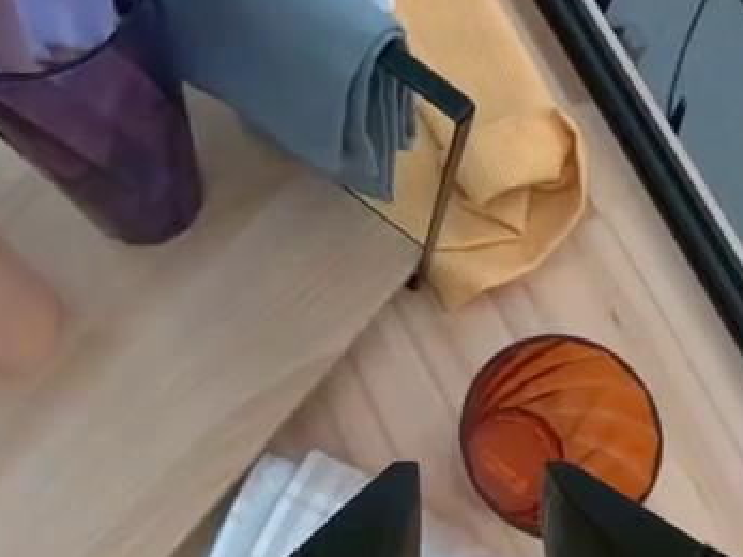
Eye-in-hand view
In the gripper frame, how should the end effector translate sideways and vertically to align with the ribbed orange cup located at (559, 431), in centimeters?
You'd move 6.7 centimeters right and 12.0 centimeters down.
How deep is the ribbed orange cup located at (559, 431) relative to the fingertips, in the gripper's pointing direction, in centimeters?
26.9 centimeters.
